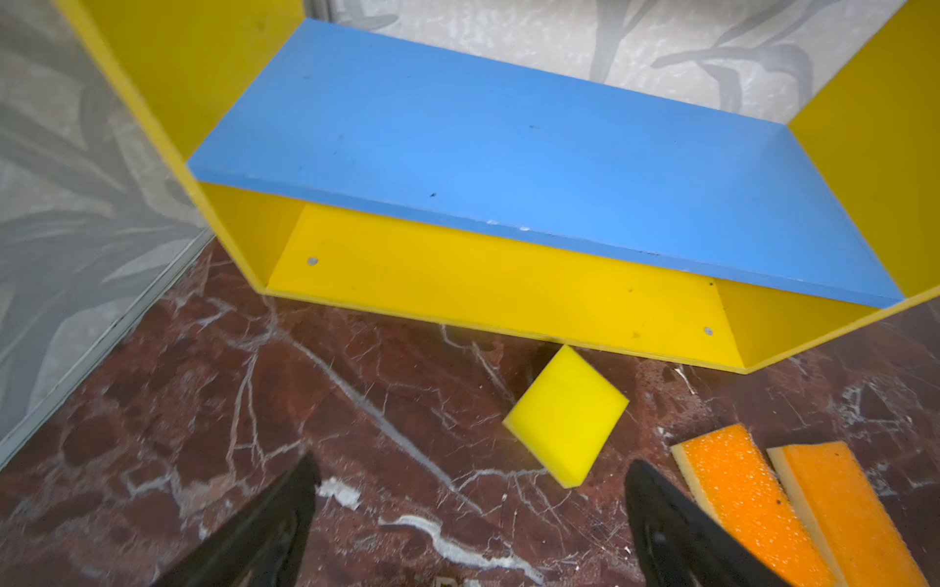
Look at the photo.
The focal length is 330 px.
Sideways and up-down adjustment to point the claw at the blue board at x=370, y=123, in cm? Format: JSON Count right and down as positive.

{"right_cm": -7.0, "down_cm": -8.3}

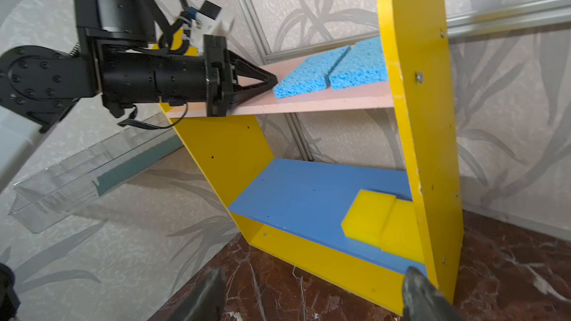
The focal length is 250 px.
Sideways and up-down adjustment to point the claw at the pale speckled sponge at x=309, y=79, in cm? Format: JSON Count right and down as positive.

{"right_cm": 0.2, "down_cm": -1.0}

